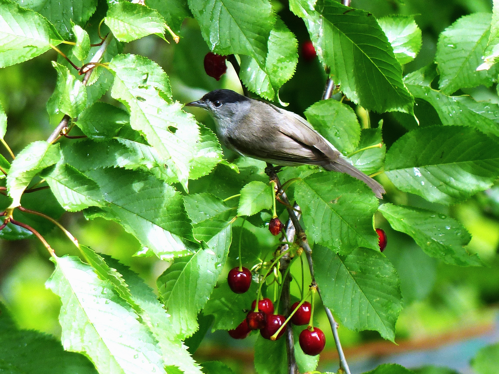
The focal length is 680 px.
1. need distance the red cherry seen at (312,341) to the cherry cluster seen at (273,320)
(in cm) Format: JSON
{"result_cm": 2.7}
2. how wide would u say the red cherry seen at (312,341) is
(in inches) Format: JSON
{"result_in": 0.6}
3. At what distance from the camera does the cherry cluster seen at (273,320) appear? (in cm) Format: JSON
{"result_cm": 38.3}
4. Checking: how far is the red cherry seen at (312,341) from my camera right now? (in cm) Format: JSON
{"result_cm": 38.8}
